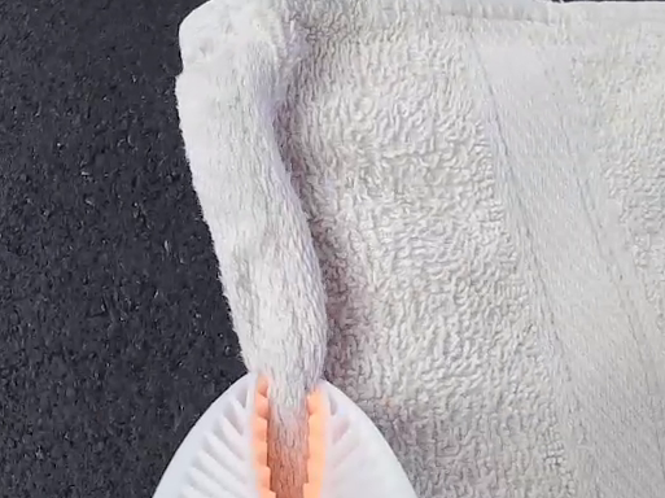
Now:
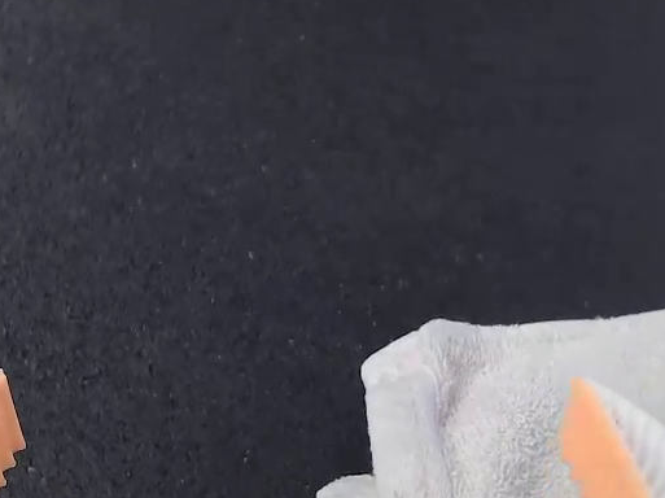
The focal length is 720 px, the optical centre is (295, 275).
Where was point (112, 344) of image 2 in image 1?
out of view
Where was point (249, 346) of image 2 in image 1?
out of view
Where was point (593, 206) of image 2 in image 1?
out of view
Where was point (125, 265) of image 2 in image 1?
out of view
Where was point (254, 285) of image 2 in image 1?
out of view
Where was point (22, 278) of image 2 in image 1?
out of view
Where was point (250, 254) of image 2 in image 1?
out of view
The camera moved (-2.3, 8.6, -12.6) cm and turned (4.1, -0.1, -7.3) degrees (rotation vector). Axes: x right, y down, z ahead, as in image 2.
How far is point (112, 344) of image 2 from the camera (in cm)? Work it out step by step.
Same point in image 1: out of view, so can't triangulate
Depth by eye ≈ 19.9 cm
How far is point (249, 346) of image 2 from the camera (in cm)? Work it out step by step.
Same point in image 1: out of view, so can't triangulate
Depth by eye ≈ 20.3 cm
